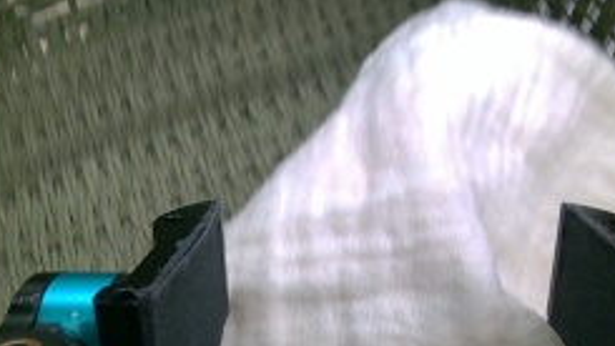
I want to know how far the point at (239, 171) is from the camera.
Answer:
Approximately 21.9 cm.
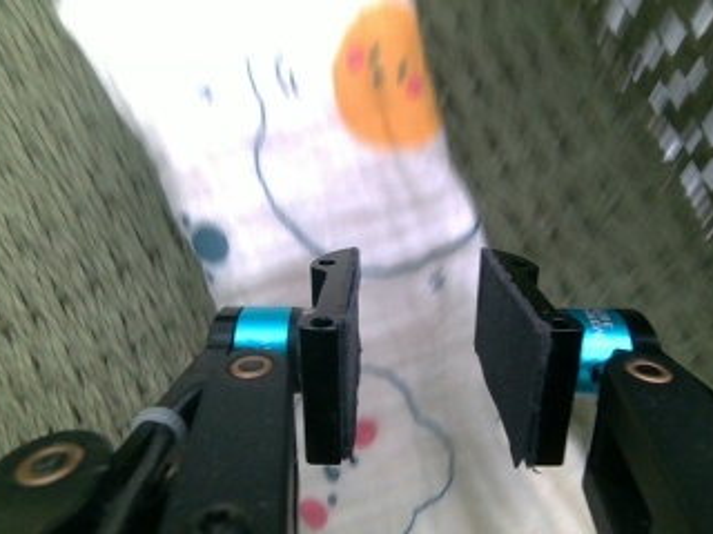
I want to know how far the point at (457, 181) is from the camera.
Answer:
Approximately 14.9 cm.
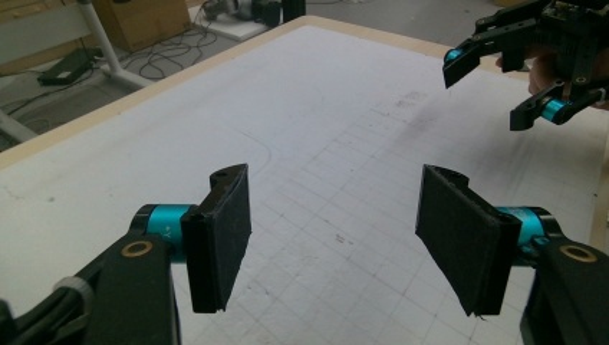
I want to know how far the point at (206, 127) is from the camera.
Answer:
Approximately 38.4 cm.
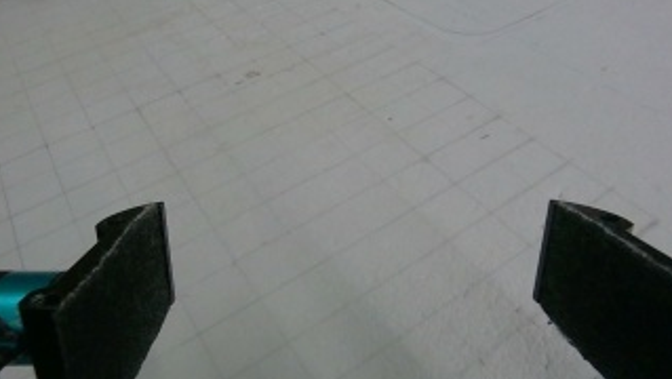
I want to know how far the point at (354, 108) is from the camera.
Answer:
Approximately 23.4 cm.
